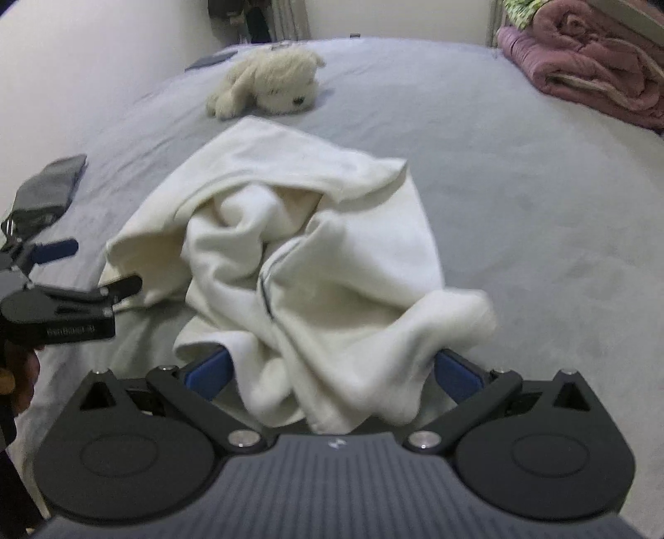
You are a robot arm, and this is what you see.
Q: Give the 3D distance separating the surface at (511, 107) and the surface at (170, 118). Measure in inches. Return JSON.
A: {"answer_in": 29.7}
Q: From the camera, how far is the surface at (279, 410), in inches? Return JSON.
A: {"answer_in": 5.8}
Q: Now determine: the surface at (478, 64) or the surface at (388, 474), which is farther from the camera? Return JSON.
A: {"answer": "surface at (478, 64)"}
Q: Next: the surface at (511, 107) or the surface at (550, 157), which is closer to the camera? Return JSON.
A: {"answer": "surface at (550, 157)"}
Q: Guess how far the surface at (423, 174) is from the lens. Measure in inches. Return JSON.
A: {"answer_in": 12.1}
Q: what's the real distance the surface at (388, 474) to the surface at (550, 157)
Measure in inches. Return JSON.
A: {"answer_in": 17.7}
